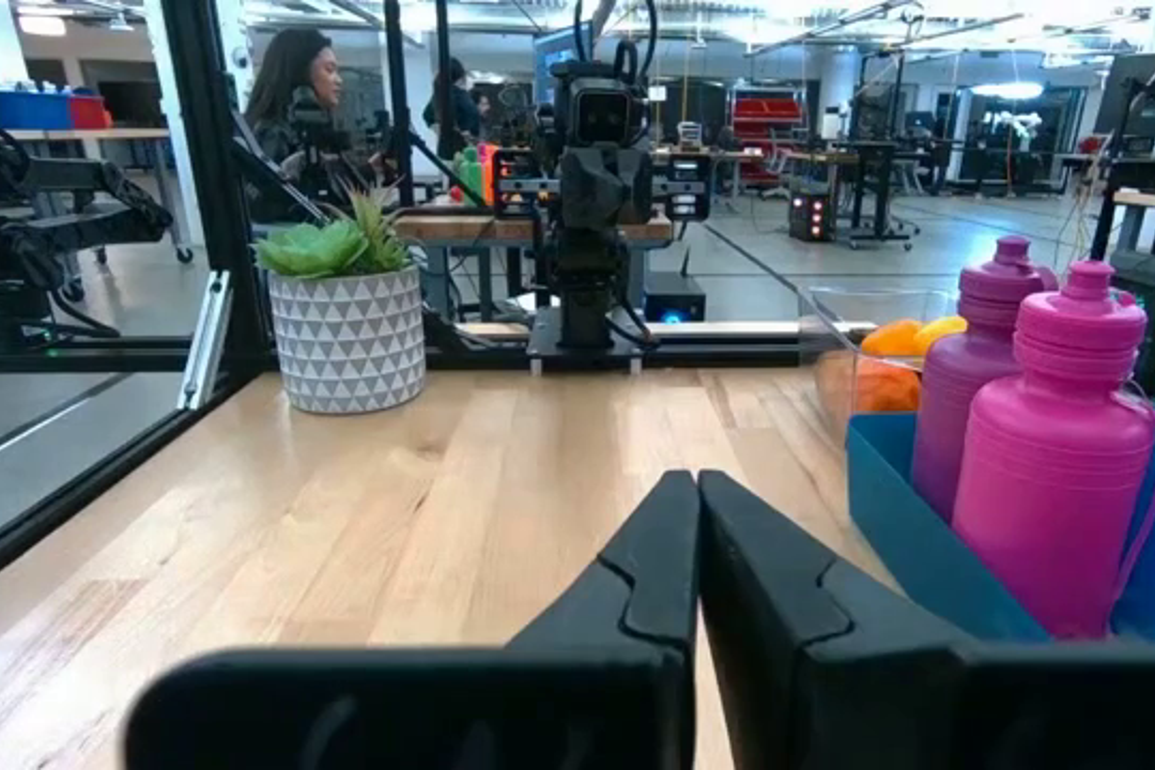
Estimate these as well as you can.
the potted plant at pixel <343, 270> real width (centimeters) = 12.5
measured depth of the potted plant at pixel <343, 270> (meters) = 0.605
